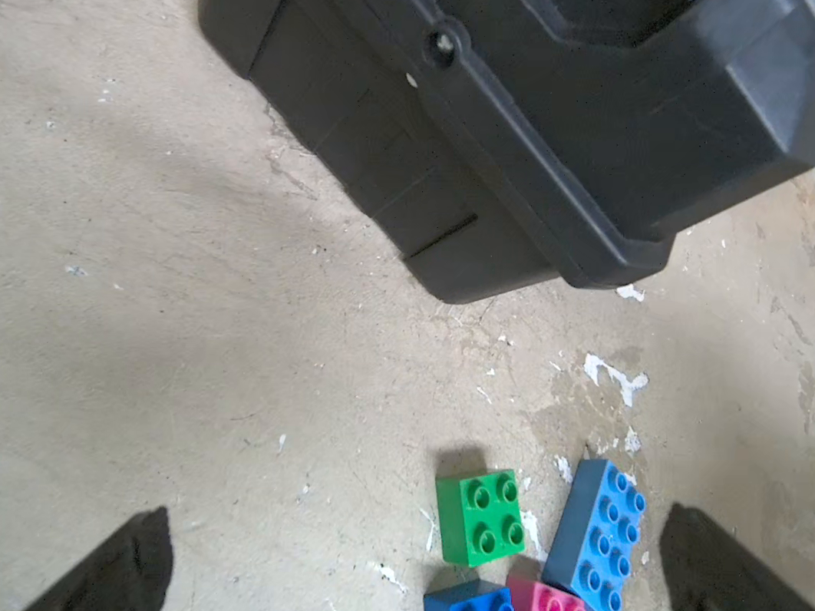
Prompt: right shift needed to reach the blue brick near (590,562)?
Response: Yes.

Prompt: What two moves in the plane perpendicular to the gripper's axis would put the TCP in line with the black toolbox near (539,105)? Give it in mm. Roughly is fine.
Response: 36 right, then 53 up

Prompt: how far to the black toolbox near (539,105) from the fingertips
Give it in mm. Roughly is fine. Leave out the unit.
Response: 117

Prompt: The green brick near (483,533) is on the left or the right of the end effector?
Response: right

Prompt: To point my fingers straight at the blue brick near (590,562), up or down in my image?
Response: down

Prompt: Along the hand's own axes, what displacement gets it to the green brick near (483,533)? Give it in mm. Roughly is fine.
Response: 25 right, then 108 down, then 79 forward

